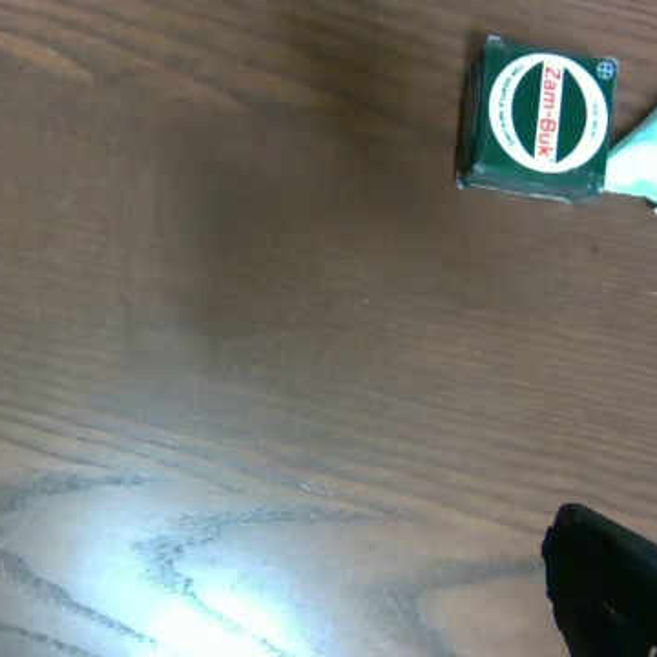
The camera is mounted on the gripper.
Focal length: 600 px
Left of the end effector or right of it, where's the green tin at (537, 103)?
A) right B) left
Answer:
A) right
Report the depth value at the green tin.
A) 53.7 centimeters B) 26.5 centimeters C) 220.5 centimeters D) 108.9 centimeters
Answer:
B) 26.5 centimeters
